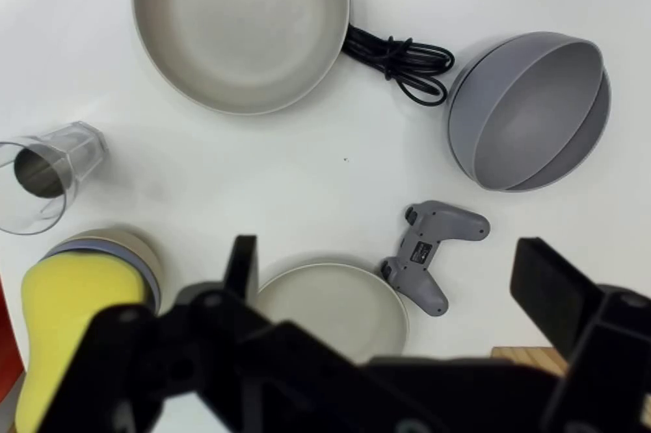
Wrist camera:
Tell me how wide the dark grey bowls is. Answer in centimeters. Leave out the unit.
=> 17.3
